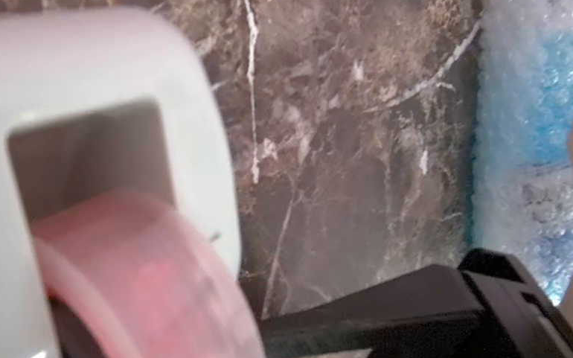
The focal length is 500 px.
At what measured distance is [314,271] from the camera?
7.62 inches

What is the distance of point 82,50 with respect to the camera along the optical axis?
61mm

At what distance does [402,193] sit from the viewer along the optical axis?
250mm

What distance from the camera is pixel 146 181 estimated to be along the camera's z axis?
7.1 cm

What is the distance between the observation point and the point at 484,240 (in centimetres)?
31.8

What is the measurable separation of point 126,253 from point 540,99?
0.898ft

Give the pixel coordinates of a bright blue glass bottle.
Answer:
[566,61]

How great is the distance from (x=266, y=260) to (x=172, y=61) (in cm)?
10.7

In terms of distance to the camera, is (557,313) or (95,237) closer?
(95,237)

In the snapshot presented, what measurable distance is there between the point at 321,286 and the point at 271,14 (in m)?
0.095

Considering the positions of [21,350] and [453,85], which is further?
[453,85]

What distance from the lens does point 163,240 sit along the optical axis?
6.6cm

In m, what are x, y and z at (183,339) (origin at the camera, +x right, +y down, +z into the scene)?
(-0.013, 0.019, 0.061)

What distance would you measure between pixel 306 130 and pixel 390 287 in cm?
6.3

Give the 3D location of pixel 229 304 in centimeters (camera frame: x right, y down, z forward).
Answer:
(-0.8, 1.6, 6.8)

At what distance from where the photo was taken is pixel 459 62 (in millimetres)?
292

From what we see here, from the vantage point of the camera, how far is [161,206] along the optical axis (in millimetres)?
70

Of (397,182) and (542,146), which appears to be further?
(542,146)
